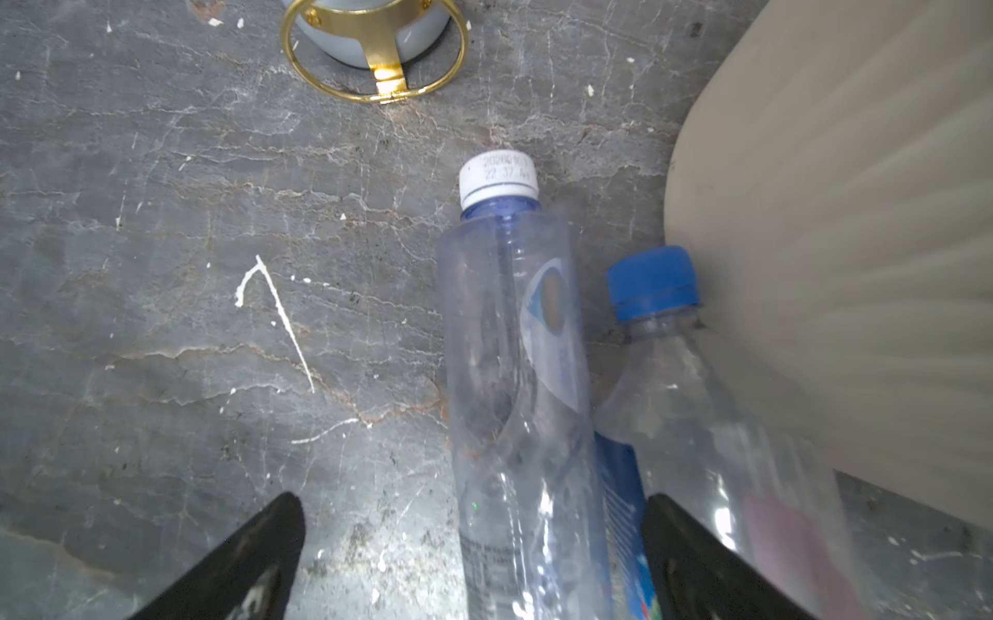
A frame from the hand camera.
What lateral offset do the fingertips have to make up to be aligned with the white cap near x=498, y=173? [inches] right by 0.4
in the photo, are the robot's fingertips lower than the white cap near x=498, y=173 yes
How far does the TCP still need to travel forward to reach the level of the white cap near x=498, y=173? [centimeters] 7.6
